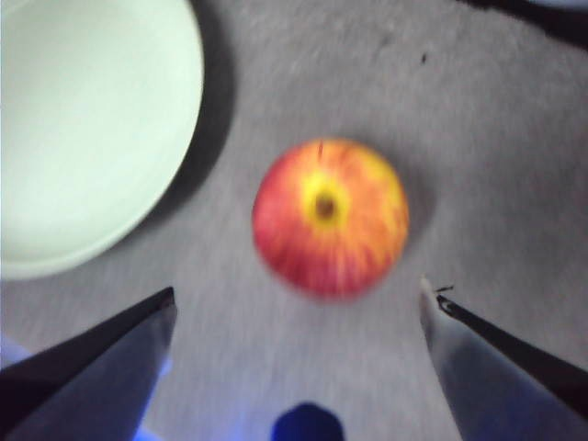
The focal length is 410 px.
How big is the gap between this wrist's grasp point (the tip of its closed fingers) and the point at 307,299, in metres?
0.100

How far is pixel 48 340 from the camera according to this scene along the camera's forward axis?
243 mm

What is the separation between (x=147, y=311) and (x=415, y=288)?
0.157 m

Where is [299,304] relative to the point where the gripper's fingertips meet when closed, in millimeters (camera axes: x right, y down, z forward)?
(-1, 22, 98)

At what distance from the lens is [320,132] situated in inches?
9.58

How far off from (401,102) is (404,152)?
1.19 inches

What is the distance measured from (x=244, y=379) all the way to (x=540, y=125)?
0.708ft

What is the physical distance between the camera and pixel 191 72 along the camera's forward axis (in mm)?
236

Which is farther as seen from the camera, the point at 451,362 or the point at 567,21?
the point at 567,21

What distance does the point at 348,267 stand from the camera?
181mm

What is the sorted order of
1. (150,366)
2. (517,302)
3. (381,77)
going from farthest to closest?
(381,77)
(517,302)
(150,366)

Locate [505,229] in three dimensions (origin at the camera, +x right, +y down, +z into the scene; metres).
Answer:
(0.111, 0.005, 0.226)

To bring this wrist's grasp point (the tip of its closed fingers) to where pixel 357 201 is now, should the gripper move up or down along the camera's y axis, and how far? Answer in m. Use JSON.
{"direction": "up", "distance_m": 0.034}

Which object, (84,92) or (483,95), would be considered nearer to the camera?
(483,95)

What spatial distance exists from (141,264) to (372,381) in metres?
0.146

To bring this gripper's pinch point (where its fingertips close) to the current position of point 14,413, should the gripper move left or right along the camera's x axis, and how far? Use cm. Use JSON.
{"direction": "left", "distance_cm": 4.5}

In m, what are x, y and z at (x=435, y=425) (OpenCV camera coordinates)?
(0.070, 0.107, 0.216)

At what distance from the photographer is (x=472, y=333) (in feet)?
0.337

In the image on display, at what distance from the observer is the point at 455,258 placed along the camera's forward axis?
226mm

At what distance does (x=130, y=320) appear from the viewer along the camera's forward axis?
0.342ft

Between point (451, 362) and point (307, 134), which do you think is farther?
point (307, 134)

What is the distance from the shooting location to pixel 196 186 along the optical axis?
24.7 cm

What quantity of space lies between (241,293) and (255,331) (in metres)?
0.023

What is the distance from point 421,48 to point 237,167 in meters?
0.128

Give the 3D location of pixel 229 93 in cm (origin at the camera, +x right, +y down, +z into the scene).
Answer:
(-4.4, -7.7, 25.2)

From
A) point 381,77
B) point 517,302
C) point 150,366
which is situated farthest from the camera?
point 381,77

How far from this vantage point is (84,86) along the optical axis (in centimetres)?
25.7
